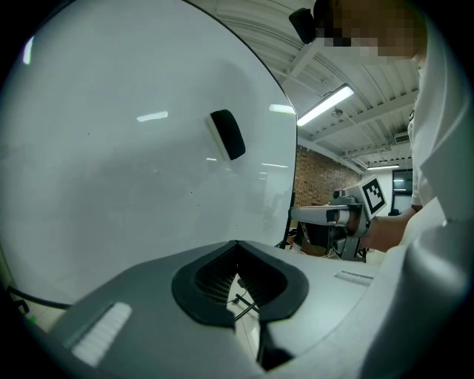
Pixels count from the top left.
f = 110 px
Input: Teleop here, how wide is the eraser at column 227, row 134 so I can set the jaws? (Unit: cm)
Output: About 6.2 centimetres
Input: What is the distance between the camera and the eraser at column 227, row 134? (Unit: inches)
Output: About 9.1 inches
